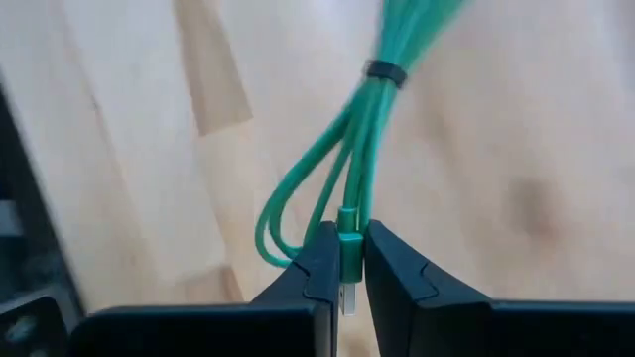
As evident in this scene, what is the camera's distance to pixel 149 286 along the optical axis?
169 millimetres

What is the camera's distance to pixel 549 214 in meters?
0.139

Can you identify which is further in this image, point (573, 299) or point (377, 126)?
point (573, 299)

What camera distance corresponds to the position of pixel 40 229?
17.0 centimetres

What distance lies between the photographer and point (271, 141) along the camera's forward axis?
0.504ft

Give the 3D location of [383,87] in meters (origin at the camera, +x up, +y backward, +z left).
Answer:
(0.027, -0.095, -0.018)

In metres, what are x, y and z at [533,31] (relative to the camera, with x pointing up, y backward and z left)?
(0.063, -0.135, -0.089)

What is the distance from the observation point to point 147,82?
0.160 metres

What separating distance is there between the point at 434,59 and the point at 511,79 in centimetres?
3.4

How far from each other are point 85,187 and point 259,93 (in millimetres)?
108

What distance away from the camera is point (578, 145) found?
0.445ft

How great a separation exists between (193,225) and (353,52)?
0.377ft

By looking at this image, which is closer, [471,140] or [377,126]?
[377,126]

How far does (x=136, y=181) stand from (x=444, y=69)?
160 mm

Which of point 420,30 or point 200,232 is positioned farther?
point 200,232

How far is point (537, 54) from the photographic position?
13.5 centimetres

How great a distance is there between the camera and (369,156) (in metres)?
0.097
